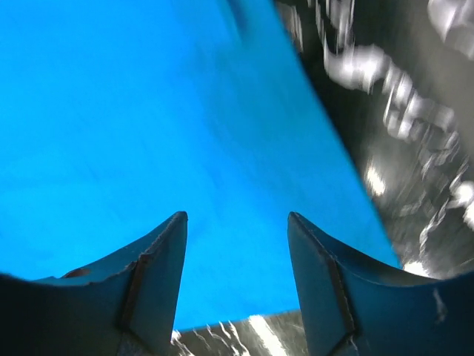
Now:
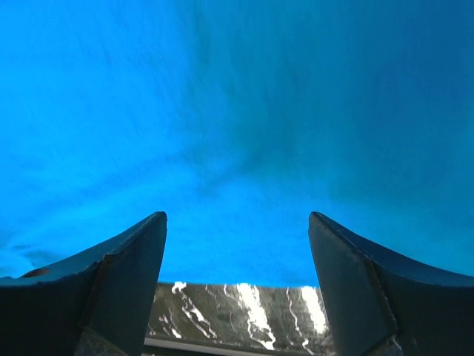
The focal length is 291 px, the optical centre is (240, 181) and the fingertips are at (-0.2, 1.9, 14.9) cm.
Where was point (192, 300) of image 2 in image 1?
[187, 346]
